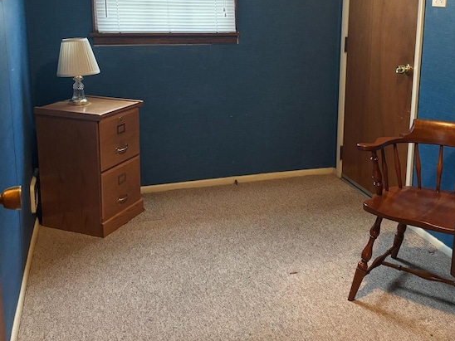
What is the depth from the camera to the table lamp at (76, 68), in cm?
279.7
